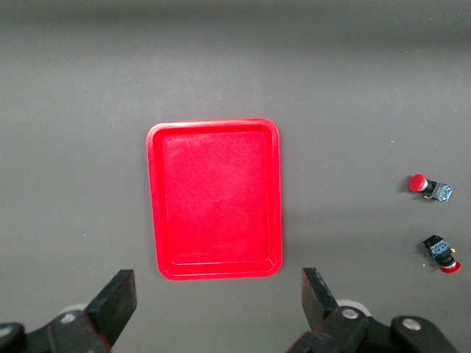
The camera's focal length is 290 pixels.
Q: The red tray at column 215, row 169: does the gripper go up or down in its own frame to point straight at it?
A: Up.
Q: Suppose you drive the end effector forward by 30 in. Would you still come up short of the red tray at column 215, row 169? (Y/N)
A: N.
